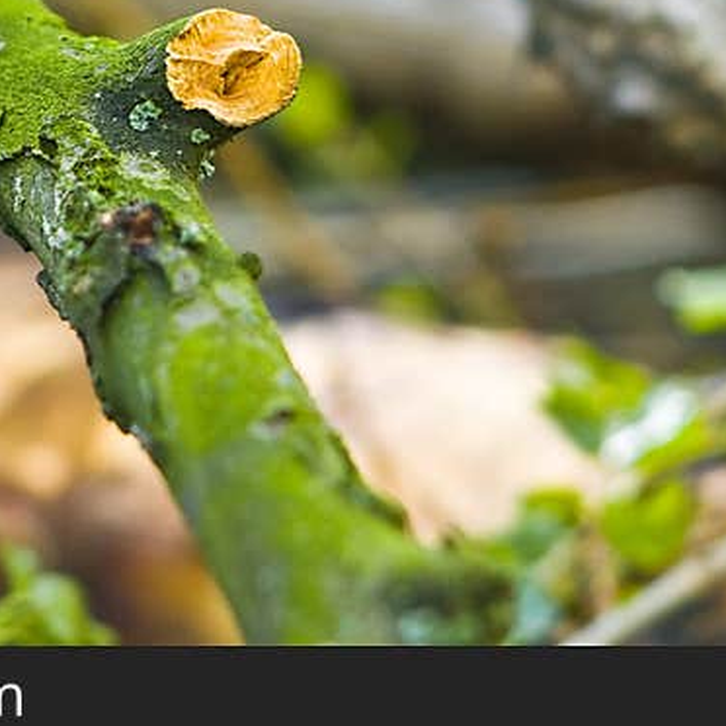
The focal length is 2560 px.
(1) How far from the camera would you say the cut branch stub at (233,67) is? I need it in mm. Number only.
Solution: 454
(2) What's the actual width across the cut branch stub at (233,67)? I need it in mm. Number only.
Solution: 23
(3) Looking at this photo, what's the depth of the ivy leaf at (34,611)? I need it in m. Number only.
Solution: 0.555
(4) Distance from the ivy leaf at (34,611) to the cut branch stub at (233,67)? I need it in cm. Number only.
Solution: 15.9
